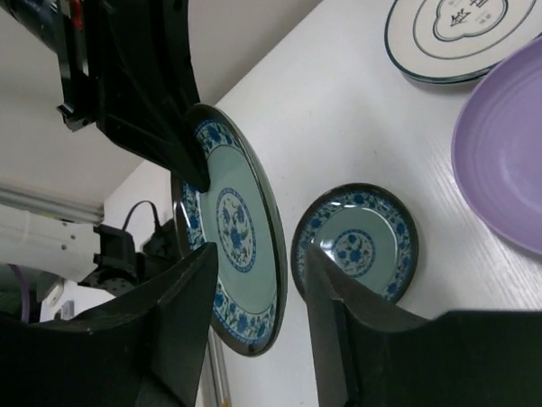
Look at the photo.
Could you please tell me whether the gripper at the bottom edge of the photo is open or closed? The gripper is open, with a clear gap between its two dark fingers.
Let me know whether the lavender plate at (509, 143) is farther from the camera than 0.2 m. Yep.
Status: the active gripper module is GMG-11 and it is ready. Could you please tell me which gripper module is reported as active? The active gripper module is GMG-11.
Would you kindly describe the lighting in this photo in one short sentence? The lighting is rather dim, with soft shadows and a few reflections.
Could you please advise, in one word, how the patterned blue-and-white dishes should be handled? Gently.
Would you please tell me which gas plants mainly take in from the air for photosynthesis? Plants mainly take in carbon dioxide for photosynthesis.
